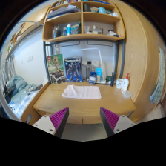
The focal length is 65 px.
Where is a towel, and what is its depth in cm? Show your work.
Position in the image: (81, 92)
Edges: (64, 91), (100, 93)
Size in the image = sqrt((100 - 64)**2 + (93 - 91)**2) = 36 px
True size ~ 35.6 cm
Depth = focal length * true size / size in the image = 65 * 35.6 / 36 = 64.3 cm
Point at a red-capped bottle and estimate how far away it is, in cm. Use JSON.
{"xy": [127, 77], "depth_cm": 50.6}
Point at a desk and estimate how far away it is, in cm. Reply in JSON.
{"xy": [55, 104], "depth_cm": 48.5}
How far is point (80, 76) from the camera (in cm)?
77.0
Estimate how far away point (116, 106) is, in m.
0.436
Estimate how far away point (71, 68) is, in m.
0.723
